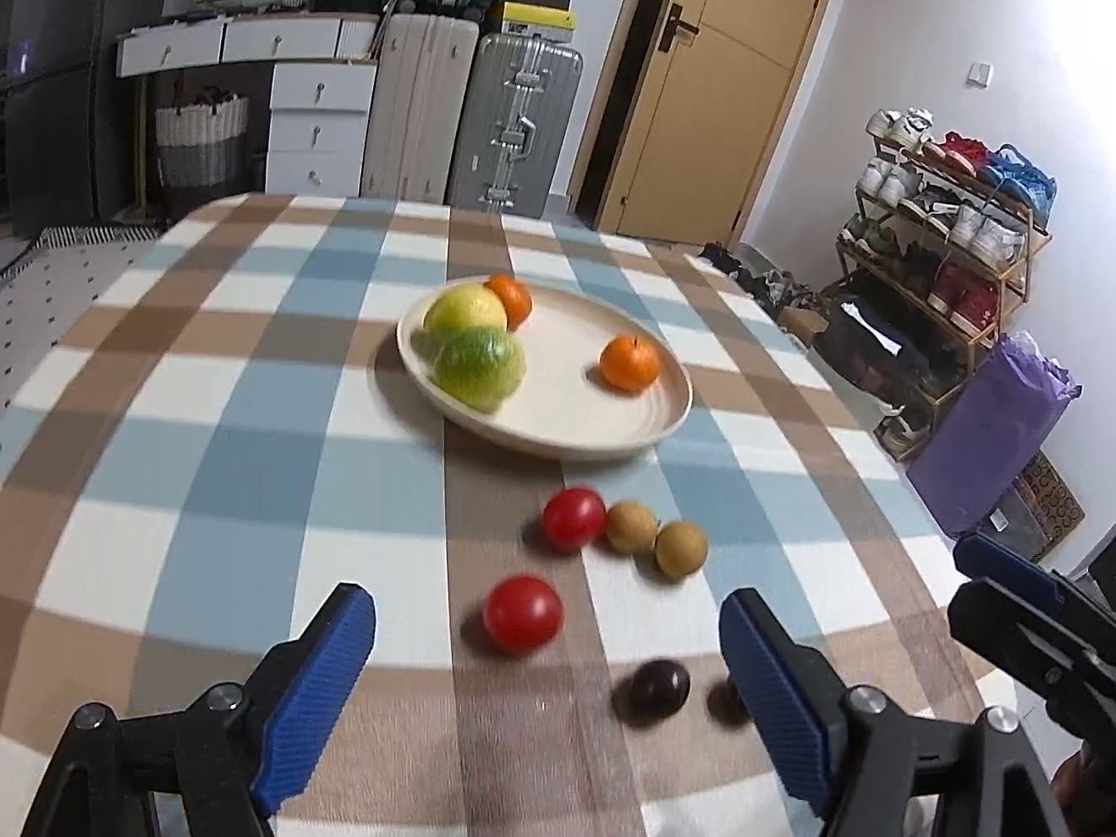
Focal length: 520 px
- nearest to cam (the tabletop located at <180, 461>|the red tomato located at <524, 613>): the red tomato
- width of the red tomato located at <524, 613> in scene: 4.0 cm
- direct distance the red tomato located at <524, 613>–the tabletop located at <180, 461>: 24.0 cm
